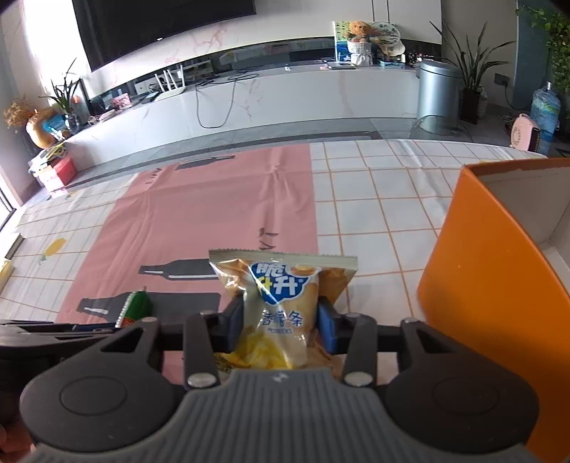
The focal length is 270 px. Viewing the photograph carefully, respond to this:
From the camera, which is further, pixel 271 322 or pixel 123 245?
pixel 123 245

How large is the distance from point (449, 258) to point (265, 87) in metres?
1.484

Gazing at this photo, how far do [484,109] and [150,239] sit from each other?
2.114 meters

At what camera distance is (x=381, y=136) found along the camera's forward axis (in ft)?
4.130

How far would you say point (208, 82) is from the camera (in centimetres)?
138.8

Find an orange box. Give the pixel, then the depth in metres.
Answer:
(473,285), 0.116 metres

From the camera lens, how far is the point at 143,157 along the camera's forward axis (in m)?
1.503

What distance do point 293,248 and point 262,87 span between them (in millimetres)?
1391

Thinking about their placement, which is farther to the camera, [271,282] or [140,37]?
[140,37]

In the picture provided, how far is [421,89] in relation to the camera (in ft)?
3.832

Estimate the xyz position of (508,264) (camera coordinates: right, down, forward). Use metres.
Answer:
(0.101, 0.011, 0.086)

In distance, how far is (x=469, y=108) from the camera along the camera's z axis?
4.289 ft

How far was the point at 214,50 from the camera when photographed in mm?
1347

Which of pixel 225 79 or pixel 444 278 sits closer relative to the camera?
pixel 444 278

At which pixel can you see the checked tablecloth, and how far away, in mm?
[374,199], 278 mm

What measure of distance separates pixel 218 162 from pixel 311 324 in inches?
12.79

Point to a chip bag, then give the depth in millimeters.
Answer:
(276, 313), 130 millimeters

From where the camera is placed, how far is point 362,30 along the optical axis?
116.0cm

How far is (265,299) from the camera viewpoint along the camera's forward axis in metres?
0.135

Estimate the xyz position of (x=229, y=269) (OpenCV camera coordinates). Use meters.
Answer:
(-0.030, 0.017, 0.152)
